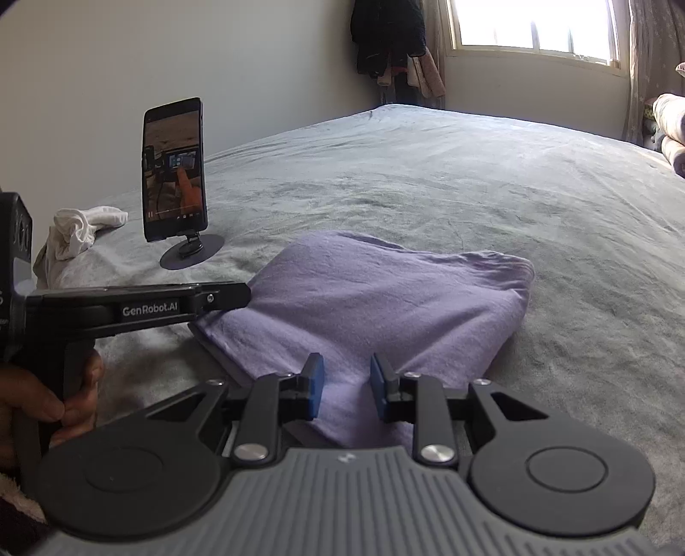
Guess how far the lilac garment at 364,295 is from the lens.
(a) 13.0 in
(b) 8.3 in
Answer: b
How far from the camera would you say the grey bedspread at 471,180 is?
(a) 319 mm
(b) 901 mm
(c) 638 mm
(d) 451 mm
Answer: d
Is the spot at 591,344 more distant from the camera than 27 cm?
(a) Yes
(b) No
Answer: b
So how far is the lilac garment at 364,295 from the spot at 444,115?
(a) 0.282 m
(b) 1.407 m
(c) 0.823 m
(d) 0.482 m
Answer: b
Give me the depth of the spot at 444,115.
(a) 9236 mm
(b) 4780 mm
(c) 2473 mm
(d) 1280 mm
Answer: d
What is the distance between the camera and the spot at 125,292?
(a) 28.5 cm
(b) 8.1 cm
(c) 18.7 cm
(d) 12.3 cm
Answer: d
